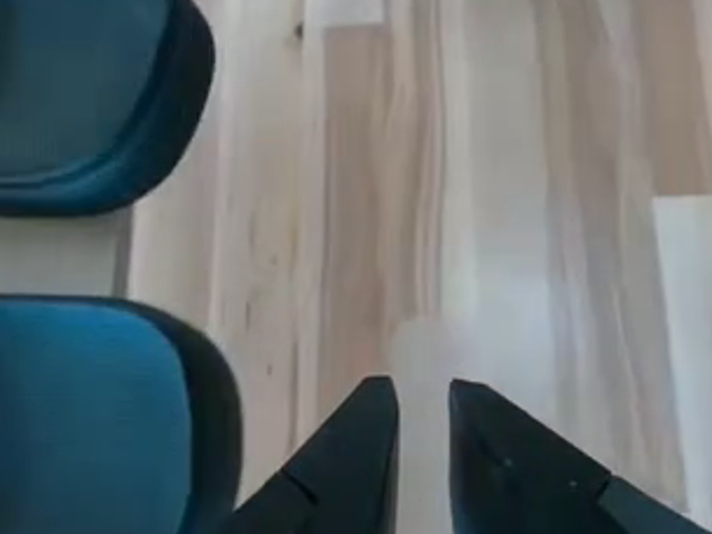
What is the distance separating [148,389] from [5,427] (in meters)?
0.039

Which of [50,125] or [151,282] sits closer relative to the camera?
[50,125]

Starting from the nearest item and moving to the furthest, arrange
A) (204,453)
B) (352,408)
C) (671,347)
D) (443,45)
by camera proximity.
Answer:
(352,408) → (204,453) → (671,347) → (443,45)

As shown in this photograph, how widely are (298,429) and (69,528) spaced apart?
0.176 meters

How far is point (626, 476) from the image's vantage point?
1.089 feet

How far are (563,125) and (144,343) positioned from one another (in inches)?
10.45

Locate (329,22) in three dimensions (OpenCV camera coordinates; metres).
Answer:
(-0.015, -0.134, 0.420)

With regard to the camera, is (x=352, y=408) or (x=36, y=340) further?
(x=36, y=340)

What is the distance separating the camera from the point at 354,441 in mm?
82

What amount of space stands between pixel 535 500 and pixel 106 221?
16.6 cm

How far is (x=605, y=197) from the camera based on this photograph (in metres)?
0.370

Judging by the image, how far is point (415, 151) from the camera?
15.38 inches

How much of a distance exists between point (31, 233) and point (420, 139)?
8.97 inches

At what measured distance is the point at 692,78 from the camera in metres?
0.382

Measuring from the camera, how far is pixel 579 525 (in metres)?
0.064

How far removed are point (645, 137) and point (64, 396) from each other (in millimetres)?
301

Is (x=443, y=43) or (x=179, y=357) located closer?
(x=179, y=357)

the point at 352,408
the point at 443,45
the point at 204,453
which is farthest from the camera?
the point at 443,45

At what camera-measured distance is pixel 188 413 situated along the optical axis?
0.613ft

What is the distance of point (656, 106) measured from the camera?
0.380 meters

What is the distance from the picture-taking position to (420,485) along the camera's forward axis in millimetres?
342

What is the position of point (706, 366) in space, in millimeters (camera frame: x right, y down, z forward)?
(159, 45, 340)

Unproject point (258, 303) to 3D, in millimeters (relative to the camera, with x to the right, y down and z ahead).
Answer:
(-48, 18, 378)
